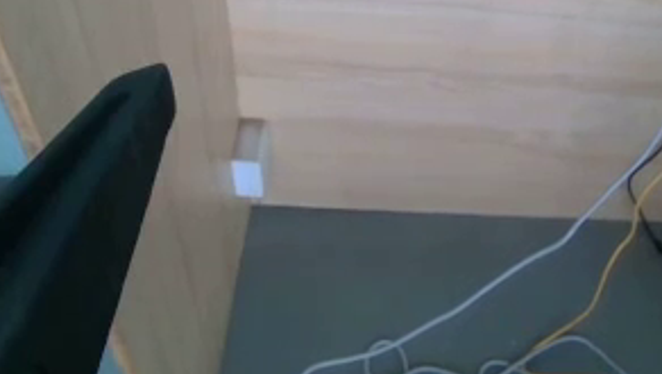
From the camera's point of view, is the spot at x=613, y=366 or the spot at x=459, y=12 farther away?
spot at x=613, y=366
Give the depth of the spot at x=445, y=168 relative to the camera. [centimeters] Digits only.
118
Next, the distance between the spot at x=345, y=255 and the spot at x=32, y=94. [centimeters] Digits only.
81
